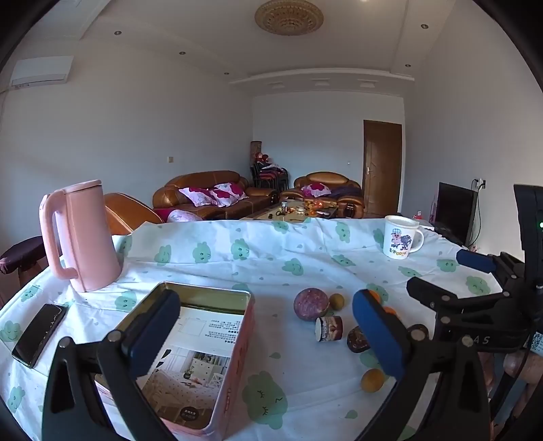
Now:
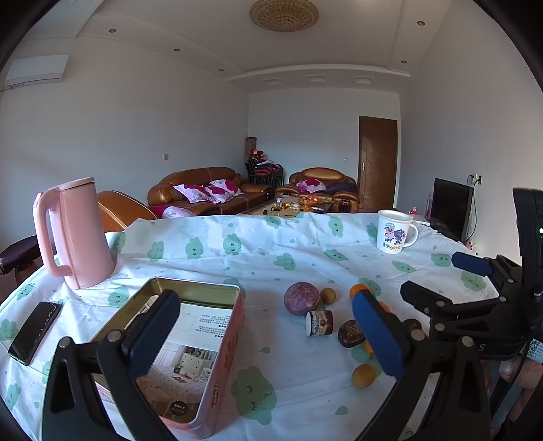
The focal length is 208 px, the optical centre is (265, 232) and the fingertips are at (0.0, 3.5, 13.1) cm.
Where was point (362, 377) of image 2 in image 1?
[371, 382]
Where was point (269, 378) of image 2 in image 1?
[280, 383]
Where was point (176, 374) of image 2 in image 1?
[186, 379]
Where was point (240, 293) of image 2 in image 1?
[250, 299]
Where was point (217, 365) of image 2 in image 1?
[229, 371]
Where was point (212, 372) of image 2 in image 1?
[224, 379]
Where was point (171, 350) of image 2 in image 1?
[181, 355]
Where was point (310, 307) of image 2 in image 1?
[319, 312]
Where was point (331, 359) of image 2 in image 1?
[340, 364]
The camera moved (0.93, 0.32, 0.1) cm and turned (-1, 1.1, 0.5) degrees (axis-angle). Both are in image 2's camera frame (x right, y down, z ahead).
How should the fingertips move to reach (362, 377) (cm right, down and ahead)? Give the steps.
Match in image 1: (371, 382)
Lens distortion: too large to triangulate
Depth by eye ≈ 15.4 cm
Right of the camera ≈ 9.7 cm
Down from the camera ≈ 14.6 cm
From the fingertips = (right, down, depth) - fingertips = (9.7, 14.6, 15.4) - (0.0, 3.5, 13.1) = (9.7, 11.1, 2.3) cm
Would closing now pinch that exact spot? no
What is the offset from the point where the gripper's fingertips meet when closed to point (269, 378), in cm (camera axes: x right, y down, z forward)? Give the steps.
Match in image 1: (280, 383)
Lens distortion: too large to triangulate
Depth by eye ≈ 18.0 cm
Right of the camera ≈ 0.5 cm
Down from the camera ≈ 15.4 cm
From the fingertips = (right, down, depth) - fingertips = (0.5, 15.4, 18.0) - (0.0, 3.5, 13.1) = (0.5, 11.9, 4.9) cm
Would closing now pinch that exact spot? no
